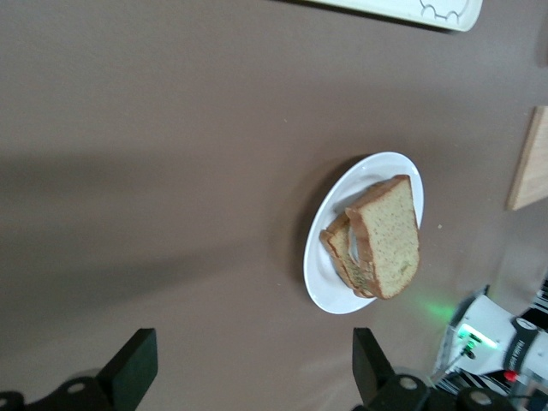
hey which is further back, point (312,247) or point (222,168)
point (312,247)

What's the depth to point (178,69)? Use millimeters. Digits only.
257

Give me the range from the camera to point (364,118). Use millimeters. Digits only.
397

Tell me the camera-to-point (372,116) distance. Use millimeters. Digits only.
405

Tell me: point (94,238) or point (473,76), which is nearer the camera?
point (94,238)

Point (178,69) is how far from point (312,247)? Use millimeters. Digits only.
229

